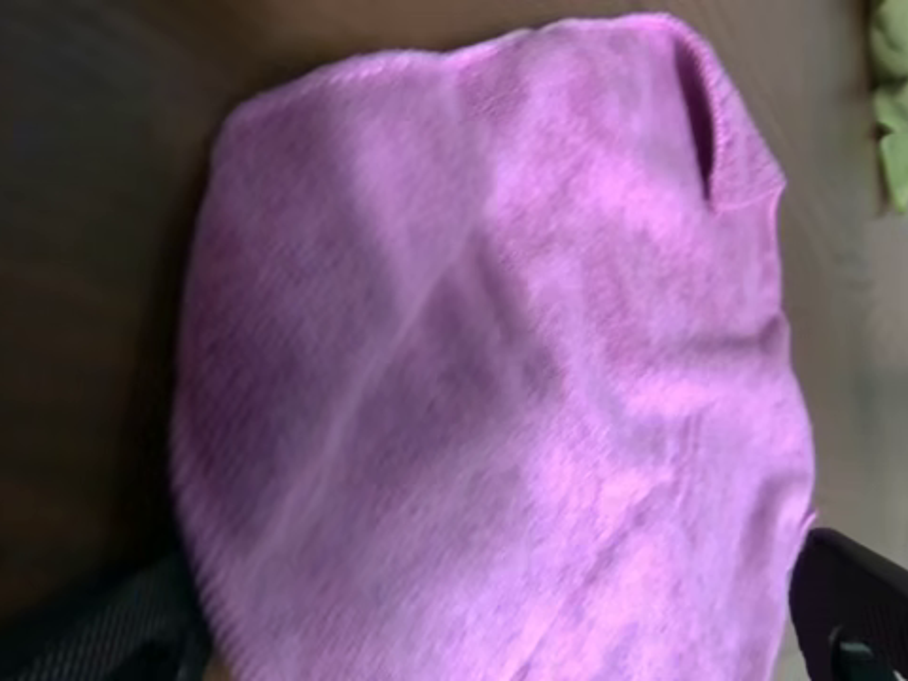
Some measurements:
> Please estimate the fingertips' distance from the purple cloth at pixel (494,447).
53 millimeters
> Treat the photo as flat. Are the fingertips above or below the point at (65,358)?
below
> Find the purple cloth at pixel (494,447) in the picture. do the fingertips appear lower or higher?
lower
